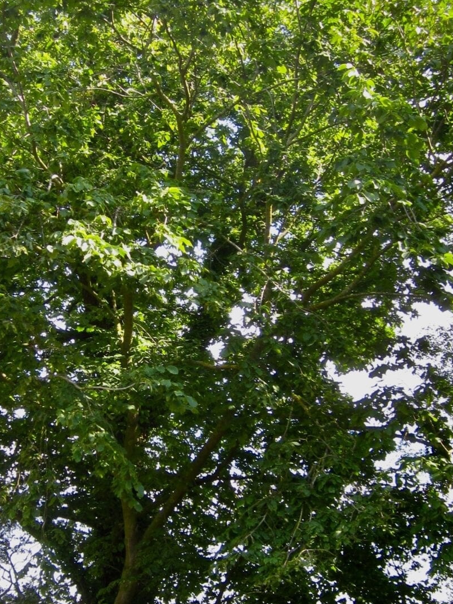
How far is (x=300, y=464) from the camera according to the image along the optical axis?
9.66 meters

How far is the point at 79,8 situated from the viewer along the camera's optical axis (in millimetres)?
9946

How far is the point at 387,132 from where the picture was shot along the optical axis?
8.53 meters

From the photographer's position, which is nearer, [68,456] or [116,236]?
[116,236]

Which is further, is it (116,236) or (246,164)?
(246,164)

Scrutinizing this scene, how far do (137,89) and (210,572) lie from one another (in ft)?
20.4

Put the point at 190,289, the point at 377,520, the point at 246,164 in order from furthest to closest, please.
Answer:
1. the point at 246,164
2. the point at 190,289
3. the point at 377,520

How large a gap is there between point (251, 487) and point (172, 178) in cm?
394

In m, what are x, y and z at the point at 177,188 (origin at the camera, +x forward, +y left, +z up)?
(8.88, 0.52, 1.19)

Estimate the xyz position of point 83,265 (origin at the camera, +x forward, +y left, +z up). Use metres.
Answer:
(10.39, 1.79, 0.46)

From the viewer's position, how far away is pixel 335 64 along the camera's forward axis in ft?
31.7

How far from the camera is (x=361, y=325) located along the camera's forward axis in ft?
35.6

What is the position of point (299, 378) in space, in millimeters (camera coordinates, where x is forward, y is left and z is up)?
(10237, -878, -933)

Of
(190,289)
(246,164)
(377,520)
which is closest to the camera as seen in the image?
(377,520)

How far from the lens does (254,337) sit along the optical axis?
9.70 m

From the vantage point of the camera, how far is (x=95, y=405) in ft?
28.2

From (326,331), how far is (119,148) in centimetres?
376

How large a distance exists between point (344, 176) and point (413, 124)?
80 cm

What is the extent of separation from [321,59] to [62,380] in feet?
15.2

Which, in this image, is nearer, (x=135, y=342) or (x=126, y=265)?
(x=126, y=265)

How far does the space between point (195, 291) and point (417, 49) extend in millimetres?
3664

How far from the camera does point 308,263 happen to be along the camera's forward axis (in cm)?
1082

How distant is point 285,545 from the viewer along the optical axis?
8203 millimetres
